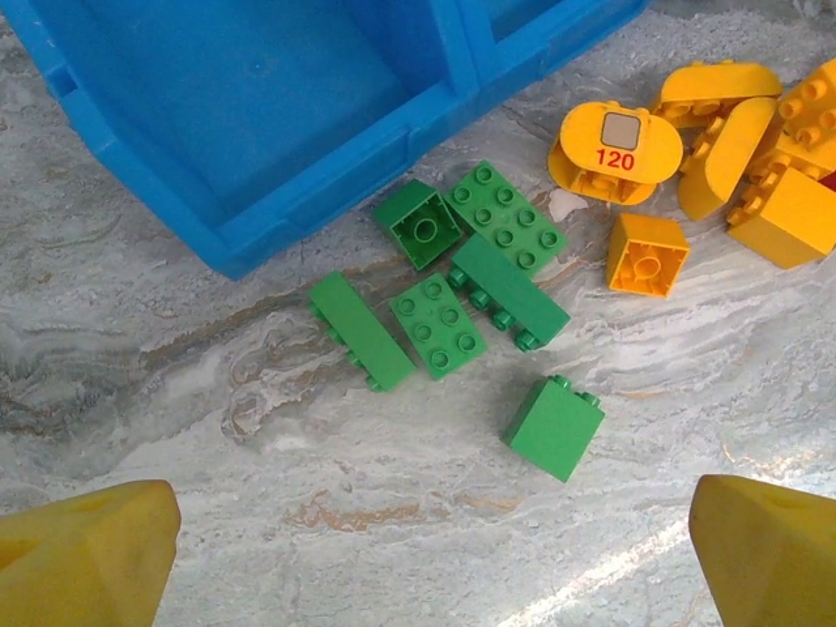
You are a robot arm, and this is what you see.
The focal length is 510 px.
[request] how far is the green brick located at (x=337, y=306) in front of gripper along the direction its pointing
Measure in cm. Reply in plain English.
[reply] To be level with the green brick located at (x=337, y=306), the gripper must still advance 16.1 cm.
[request] What two moves in the plane normal to the approach direction would put the TCP in line with the yellow brick located at (x=781, y=218)? Measure in cm. Reply in plain English.
[reply] Aligning the claw with the yellow brick located at (x=781, y=218) in the gripper frame takes 17.6 cm right and 0.5 cm up.
[request] teleop check: sideways distance from claw to the green brick located at (x=337, y=306)? Measure in cm. Reply in plain English.
[reply] Centering the tool tip on the green brick located at (x=337, y=306) calls for a sideways translation of 4.6 cm left.
[request] Do we move right or left to line up with the blue bin located at (x=251, y=118)? Reply in plain English.
[reply] To bring the tool in line with the blue bin located at (x=251, y=118), nudge it left.
[request] From this vantage point, how far off is the blue bin located at (x=251, y=118)? Measure in cm. Reply in plain English.
[reply] Seen from the camera, the blue bin located at (x=251, y=118) lies at a depth of 29.9 cm.
[request] Along the approach direction, how far must the gripper still advance to reach the yellow brick located at (x=781, y=218)? Measure in cm. Reply in plain English.
[reply] The remaining forward travel before the fingers are even with the yellow brick located at (x=781, y=218) is 18.4 cm.
